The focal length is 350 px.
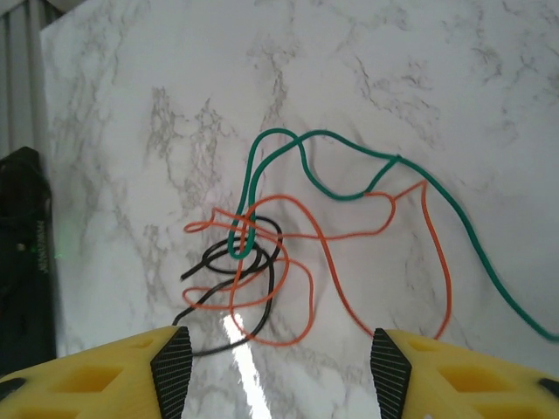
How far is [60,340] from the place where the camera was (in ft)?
0.78

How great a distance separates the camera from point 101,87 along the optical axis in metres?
0.30

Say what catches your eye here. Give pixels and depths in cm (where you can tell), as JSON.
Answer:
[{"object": "green strand", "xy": [349, 195]}, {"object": "marble table", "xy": [437, 70], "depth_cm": 20.5}]

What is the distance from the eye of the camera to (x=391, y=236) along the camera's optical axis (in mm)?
185

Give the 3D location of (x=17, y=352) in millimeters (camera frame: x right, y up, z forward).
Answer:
(-178, -96, 233)

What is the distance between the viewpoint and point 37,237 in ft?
0.84

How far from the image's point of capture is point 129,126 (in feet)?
0.90

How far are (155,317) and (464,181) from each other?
0.652 ft

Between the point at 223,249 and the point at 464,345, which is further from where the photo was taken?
the point at 223,249

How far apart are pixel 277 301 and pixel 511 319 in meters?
0.12

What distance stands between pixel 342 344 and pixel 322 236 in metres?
0.06

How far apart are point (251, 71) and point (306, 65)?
0.137ft

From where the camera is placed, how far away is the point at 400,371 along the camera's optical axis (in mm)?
73

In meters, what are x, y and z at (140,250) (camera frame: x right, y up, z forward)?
(-0.096, -0.027, 0.236)

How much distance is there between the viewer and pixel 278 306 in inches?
7.64

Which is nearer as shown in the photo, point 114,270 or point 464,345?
point 464,345

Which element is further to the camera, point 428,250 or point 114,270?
point 114,270

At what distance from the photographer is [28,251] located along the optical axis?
24.8 centimetres
